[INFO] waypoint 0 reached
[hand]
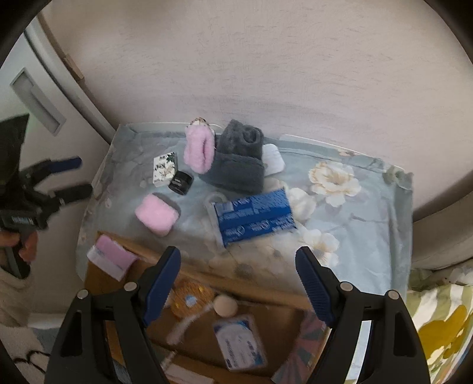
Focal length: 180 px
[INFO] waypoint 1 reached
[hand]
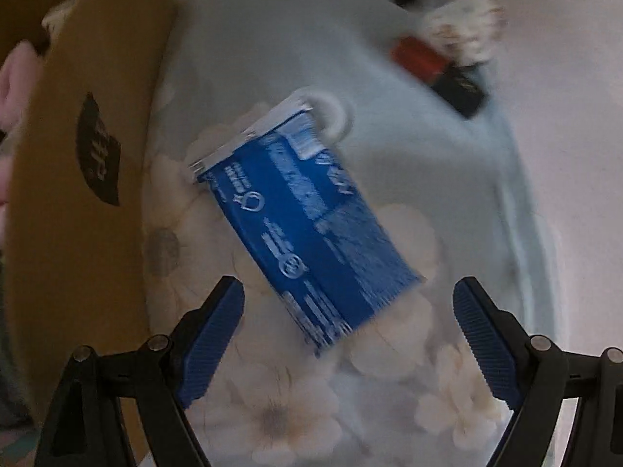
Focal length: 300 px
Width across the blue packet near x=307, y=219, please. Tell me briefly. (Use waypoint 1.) The blue packet near x=307, y=219 is approximately 0.059 metres in width.
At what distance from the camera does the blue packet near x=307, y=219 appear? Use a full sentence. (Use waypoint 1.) Judging by eye, the blue packet near x=307, y=219 is 0.136 metres from the camera.
